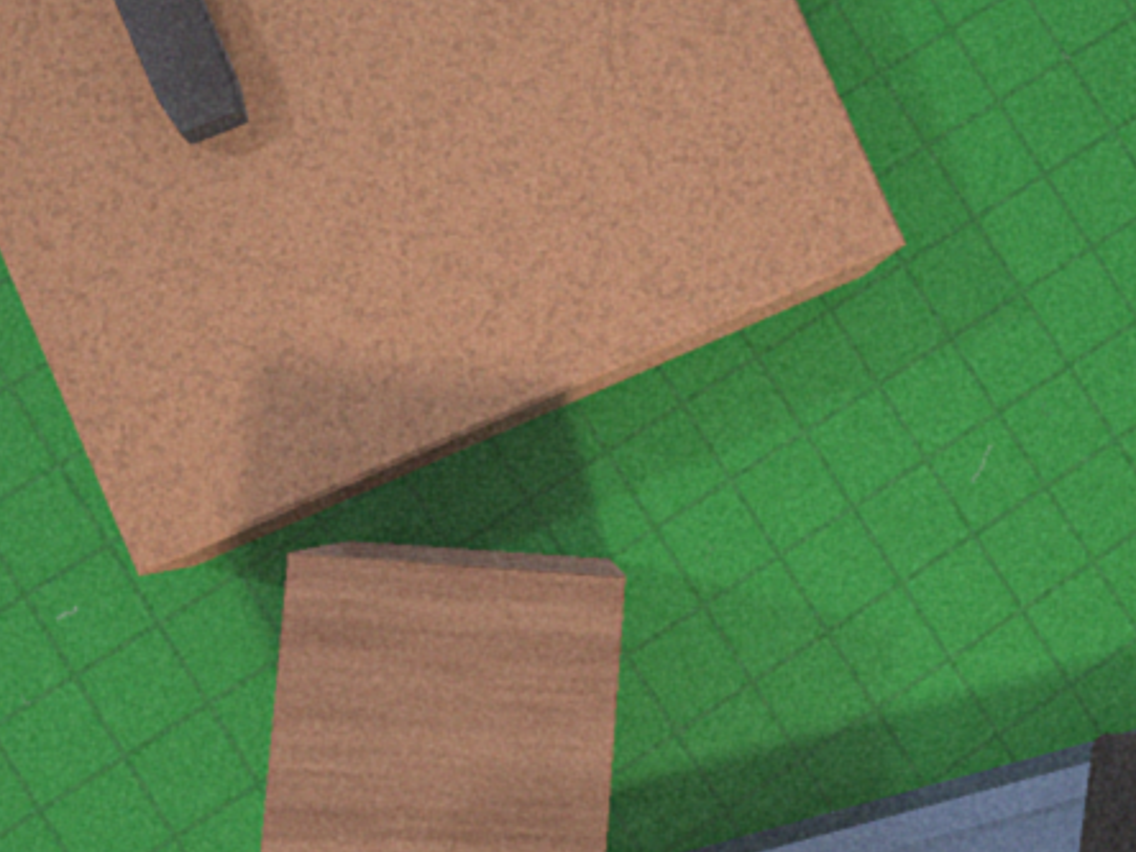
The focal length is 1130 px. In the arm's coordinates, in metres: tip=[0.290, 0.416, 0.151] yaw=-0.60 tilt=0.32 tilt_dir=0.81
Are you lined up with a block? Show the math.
Block: pixel (443, 730)
Going straight down, the gripper lands at: (519, 708)
Offset right in the image ≈ -0.011 m
Offset up in the image ≈ -0.002 m
Image right, in the arm's axes = (cos(yaw), sin(yaw)) = (cos(-0.60), sin(-0.60)) = (0.825, -0.565)
Image up, in the arm's axes = (-sin(yaw), cos(yaw)) = (0.565, 0.825)
Move = offset right * image right + offset up * image up = -0.011 * (0.825, -0.565) + (-0.002) * (0.565, 0.825) = (-0.010, 0.005) m
Goal = tip + move = (0.290, 0.416) + (-0.010, 0.005) = (0.280, 0.421) m
Distance to move = sqrt((-0.010)^2 + 0.005^2) = 0.011 m
Lined up (within 0.02 m)? 0.011 < 0.02, so yes
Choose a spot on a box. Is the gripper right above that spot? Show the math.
Box: pixel (400, 200)
Going straight down, the gripper lands at: (519, 708)
Offset right in the image ≈ -0.020 m
Offset up in the image ≈ 0.074 m
Image right, in the arm's axes = (cos(yaw), sin(yaw)) = (cos(-0.60), sin(-0.60)) = (0.825, -0.565)
Image up, in the arm's axes = (-sin(yaw), cos(yaw)) = (0.565, 0.825)
Move = offset right * image right + offset up * image up = -0.020 * (0.825, -0.565) + 0.074 * (0.565, 0.825) = (0.025, 0.072) m
Goal = tip + move = (0.290, 0.416) + (0.025, 0.072) = (0.315, 0.488) m
Distance to move = sqrt(0.025^2 + 0.072^2) = 0.076 m
Lined up (within 0.02 m)? 0.076 >= 0.02, so no
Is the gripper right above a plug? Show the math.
Plug: pixel (172, 34)
Going straight down, the gripper lands at: (519, 708)
Offset right in the image ≈ -0.052 m
Offset up in the image ≈ 0.096 m
Image right, in the arm's axes = (cos(yaw), sin(yaw)) = (cos(-0.60), sin(-0.60)) = (0.825, -0.565)
Image up, in the arm's axes = (-sin(yaw), cos(yaw)) = (0.565, 0.825)
Move = offset right * image right + offset up * image up = -0.052 * (0.825, -0.565) + 0.096 * (0.565, 0.825) = (0.011, 0.109) m
Goal = tip + move = (0.290, 0.416) + (0.011, 0.109) = (0.301, 0.525) m
Distance to move = sqrt(0.011^2 + 0.109^2) = 0.110 m
Lined up (within 0.02 m)? 0.110 >= 0.02, so no
